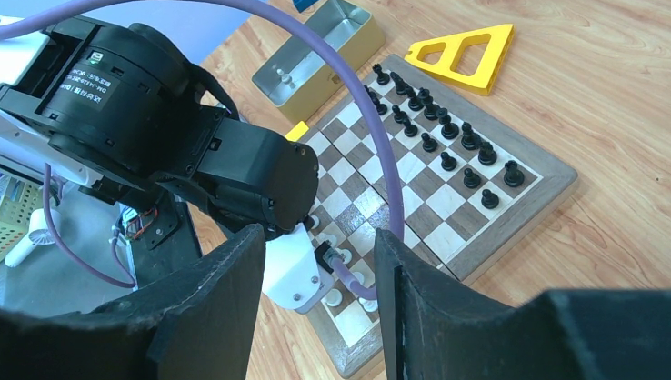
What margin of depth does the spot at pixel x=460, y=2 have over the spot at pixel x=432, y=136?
0.106 meters
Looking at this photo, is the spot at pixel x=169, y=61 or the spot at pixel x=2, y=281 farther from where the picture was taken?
the spot at pixel x=2, y=281
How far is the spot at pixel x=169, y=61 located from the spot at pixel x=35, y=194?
0.893 meters
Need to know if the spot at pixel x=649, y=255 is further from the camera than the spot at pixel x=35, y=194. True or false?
false
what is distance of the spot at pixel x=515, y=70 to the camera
0.452 meters
